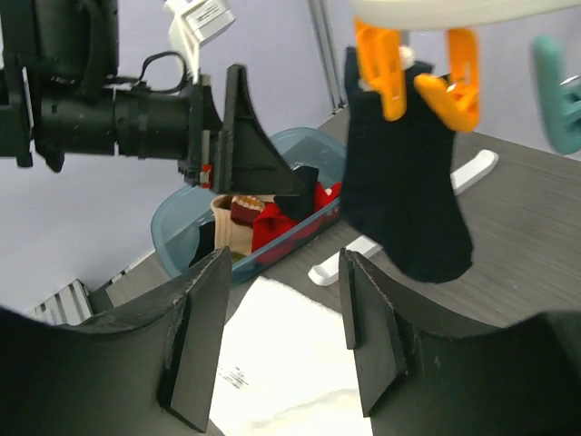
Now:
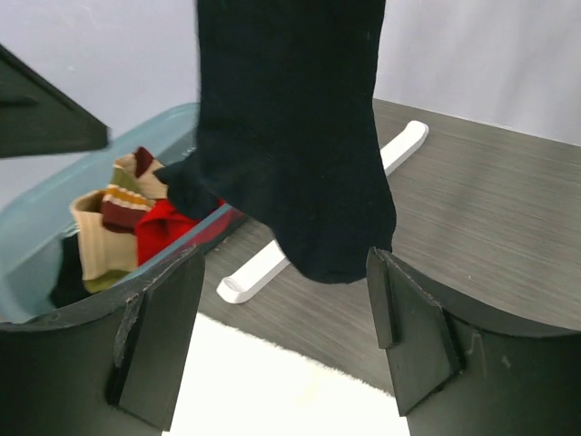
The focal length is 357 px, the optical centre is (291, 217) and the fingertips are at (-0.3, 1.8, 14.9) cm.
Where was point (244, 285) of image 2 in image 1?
[330, 272]
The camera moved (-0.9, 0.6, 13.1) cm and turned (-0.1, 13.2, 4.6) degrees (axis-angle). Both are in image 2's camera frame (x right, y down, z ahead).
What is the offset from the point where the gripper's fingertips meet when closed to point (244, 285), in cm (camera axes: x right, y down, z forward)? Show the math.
In image 1: (330, 272)
Lens distortion: small, but there's too little parallax to triangulate reliably
Depth by eye ~ 39.6 cm
Right of the camera = (x - centre x) * depth / focal length = (244 - 291) * 39.6 / 357 = -5.2 cm
Down from the camera = (y - centre y) * depth / focal length = (285 - 217) * 39.6 / 357 = 7.5 cm
From the fingertips = (right, down, depth) - fingertips = (-5.2, 7.5, 39.6) - (-0.3, 1.8, 14.9) = (-4.9, 5.7, 24.7) cm
Between the fingers? no
